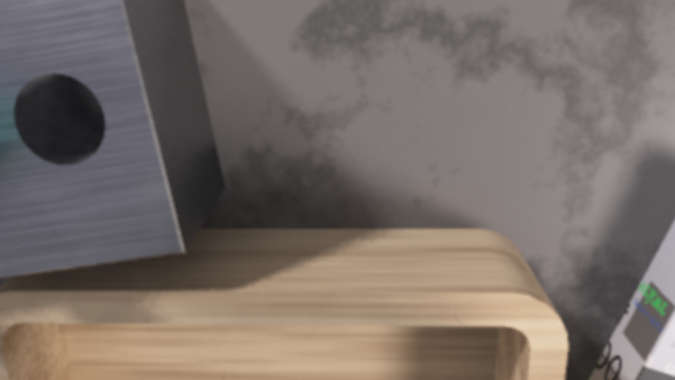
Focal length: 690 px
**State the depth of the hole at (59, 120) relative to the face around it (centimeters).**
2.9

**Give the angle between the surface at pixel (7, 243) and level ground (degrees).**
0

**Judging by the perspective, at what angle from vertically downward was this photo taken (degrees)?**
17

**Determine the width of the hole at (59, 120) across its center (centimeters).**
1.8

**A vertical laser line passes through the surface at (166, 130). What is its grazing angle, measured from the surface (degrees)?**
0

